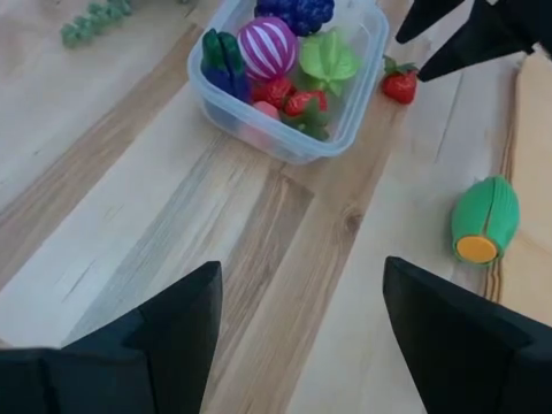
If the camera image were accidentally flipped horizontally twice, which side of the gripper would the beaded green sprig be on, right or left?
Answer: Left.
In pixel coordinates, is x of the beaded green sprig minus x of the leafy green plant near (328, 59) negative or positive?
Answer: Negative.
